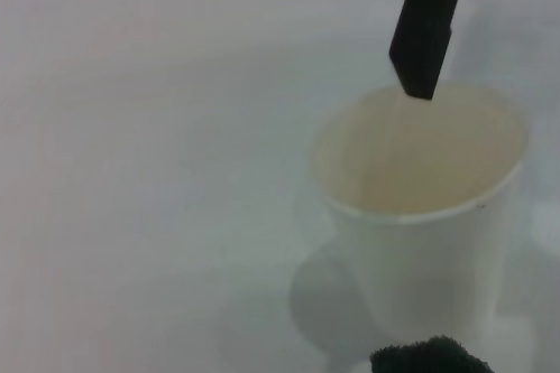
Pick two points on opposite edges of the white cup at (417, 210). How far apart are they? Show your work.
Physical span ≈ 6.2 cm
Endpoints: (322, 193), (509, 227)
Apparent span = √((509 − 322)² + (227 − 193)²) = 190 px
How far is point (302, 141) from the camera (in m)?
0.36
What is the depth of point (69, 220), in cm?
34.8
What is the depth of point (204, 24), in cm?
46.5
